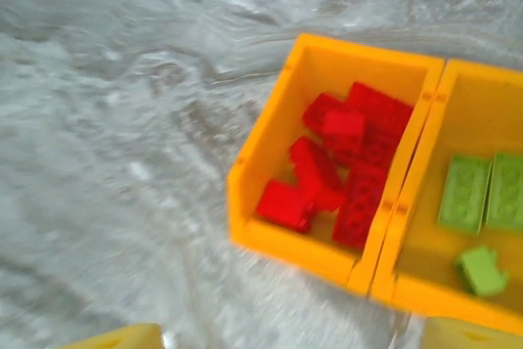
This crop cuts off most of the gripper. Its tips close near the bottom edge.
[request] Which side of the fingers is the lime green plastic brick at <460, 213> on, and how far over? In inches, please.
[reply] Maybe 5 inches right.
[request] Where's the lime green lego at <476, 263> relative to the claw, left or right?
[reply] Easy: right.
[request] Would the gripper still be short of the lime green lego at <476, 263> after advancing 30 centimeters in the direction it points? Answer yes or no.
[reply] no
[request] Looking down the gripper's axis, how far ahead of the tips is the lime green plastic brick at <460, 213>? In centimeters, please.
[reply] 20 centimeters in the pointing direction.
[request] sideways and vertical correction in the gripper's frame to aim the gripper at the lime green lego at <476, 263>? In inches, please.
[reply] Move 5 inches right and 3 inches down.
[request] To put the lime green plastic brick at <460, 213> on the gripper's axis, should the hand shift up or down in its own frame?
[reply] Move down.
